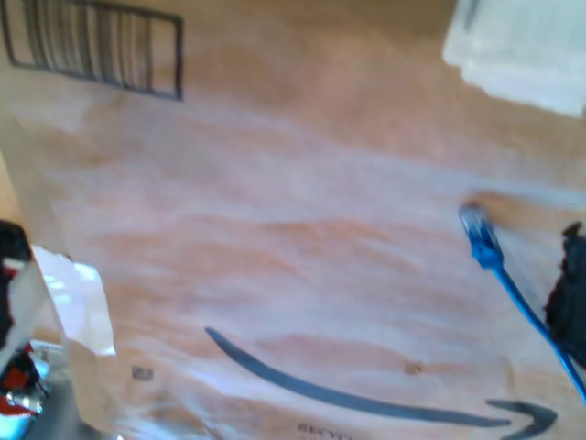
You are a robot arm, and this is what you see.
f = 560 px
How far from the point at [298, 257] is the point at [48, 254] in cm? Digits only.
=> 18.3
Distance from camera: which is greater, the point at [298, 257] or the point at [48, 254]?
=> point at [48, 254]
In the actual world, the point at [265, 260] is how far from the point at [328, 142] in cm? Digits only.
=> 11.9
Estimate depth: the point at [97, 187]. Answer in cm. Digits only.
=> 31.4
